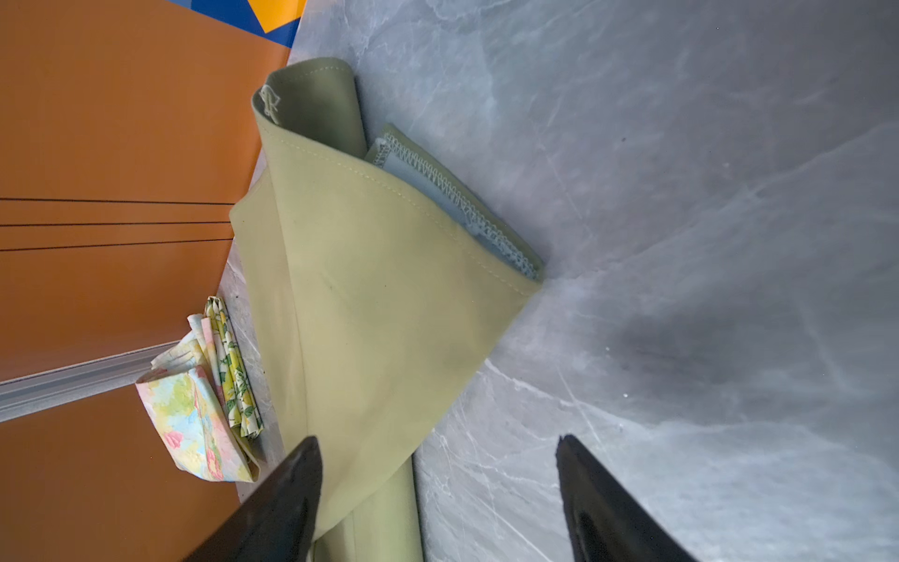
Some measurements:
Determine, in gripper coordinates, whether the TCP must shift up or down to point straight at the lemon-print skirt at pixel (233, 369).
down
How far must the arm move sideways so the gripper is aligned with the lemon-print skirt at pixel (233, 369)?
26.2 cm left
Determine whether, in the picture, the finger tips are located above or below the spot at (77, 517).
above
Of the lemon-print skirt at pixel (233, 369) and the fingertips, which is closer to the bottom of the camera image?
the fingertips
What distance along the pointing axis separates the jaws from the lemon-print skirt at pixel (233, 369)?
25.2 cm
